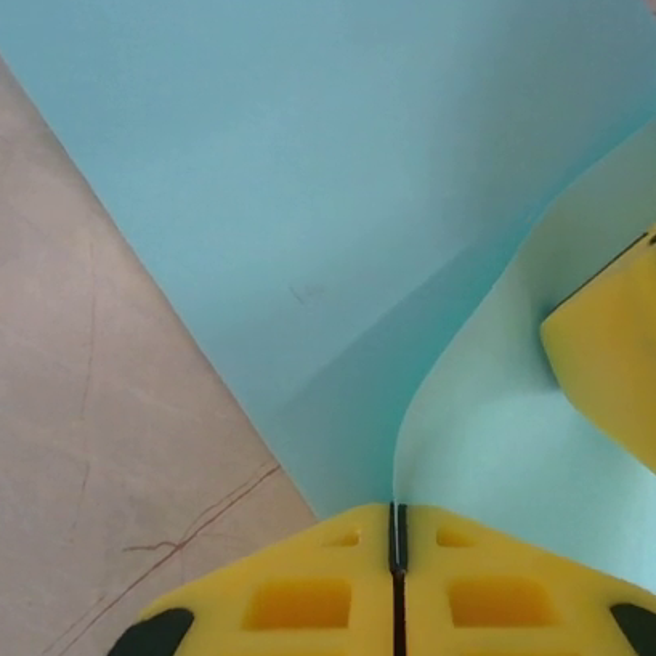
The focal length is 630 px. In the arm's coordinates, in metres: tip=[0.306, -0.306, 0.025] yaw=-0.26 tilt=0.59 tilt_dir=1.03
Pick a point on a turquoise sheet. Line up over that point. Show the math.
Turquoise sheet: pixel (326, 116)
Spot straight below the gripper: (393, 533)
Gap right in the picture: about -0.011 m
Gap up in the picture: about 0.064 m
Picture right, in the arm's axes = (cos(yaw), sin(yaw)) = (cos(-0.26), sin(-0.26)) = (0.966, -0.257)
Picture up, in the arm's axes = (-sin(yaw), cos(yaw)) = (0.257, 0.966)
Move = gap right * picture right + gap up * picture up = -0.011 * (0.966, -0.257) + 0.064 * (0.257, 0.966) = (0.006, 0.065) m
Goal = tip + move = (0.306, -0.306) + (0.006, 0.065) = (0.312, -0.241) m
Length of the move = sqrt(0.006^2 + 0.065^2) = 0.065 m
Lined up before moving (within 0.02 m)? 0.065 >= 0.02, so no
